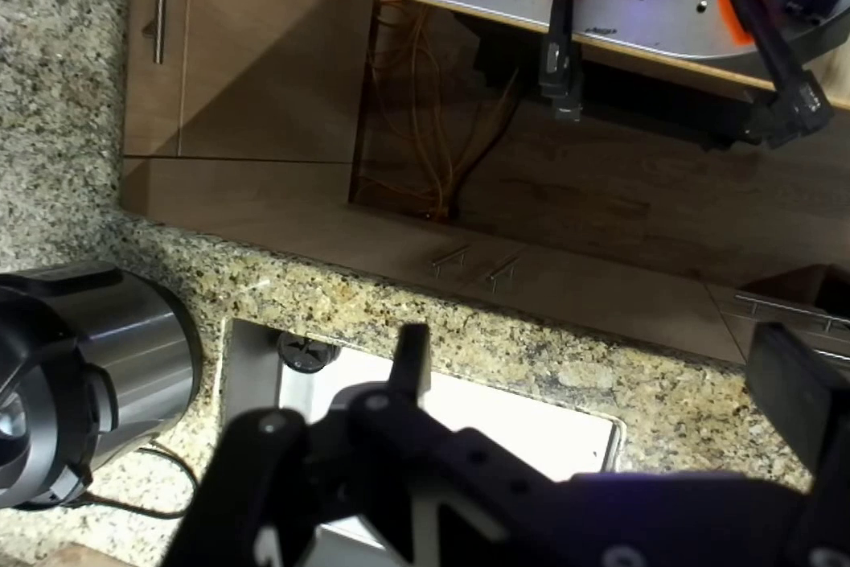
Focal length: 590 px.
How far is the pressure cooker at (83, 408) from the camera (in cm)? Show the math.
Actual size ≈ 26.2 cm
Endpoints: (83, 262), (83, 492)
Size in pixels = 492 - 262 = 230 px
Depth = focal length * actual size / size in pixels = 590 * 26.2 / 230 = 67.2 cm
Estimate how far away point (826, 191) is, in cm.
127.1
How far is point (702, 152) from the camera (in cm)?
131.8
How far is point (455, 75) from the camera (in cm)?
142.3
